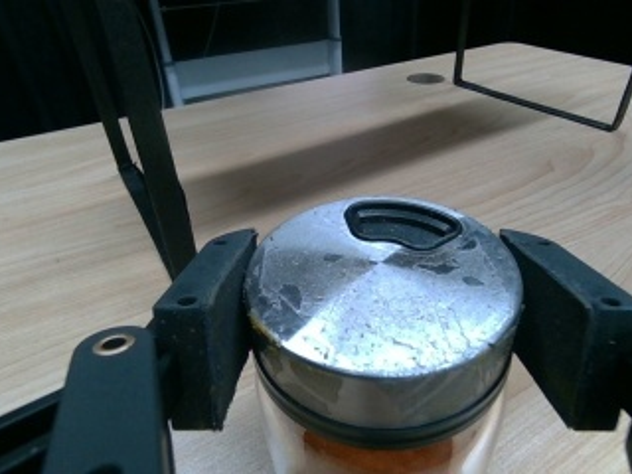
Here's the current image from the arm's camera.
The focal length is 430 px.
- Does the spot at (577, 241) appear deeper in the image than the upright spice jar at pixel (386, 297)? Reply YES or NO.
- YES
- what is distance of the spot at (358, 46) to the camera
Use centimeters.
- Its depth is about 180 cm.
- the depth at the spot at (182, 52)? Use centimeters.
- About 156 cm.
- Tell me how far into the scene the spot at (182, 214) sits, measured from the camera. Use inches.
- The depth is 9 in.
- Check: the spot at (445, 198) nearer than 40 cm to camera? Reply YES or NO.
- YES
